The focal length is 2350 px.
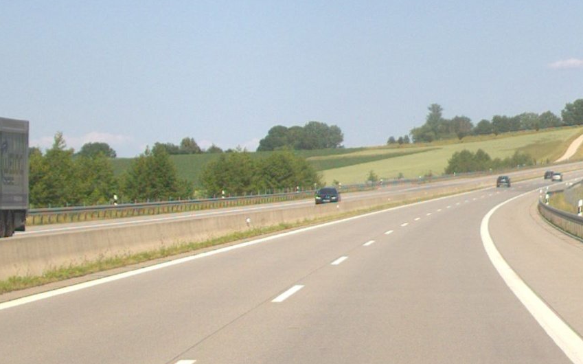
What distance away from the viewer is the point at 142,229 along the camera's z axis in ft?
175

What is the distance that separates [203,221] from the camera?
214 feet

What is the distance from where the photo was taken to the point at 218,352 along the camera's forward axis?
23099mm

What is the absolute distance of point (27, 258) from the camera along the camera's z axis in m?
39.3

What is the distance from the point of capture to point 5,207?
72380 mm

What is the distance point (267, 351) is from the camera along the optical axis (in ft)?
76.0

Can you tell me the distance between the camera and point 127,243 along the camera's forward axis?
5084 cm

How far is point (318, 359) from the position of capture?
22.1m

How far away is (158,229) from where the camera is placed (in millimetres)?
55868
